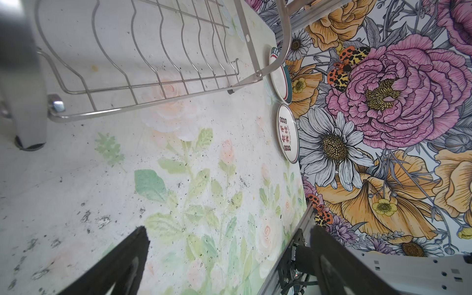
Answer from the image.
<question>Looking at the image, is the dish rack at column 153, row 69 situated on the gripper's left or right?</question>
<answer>Left.</answer>
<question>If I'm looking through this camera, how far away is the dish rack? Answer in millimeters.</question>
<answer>230 mm.</answer>
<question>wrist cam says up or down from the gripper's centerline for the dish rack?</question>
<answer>Up.</answer>
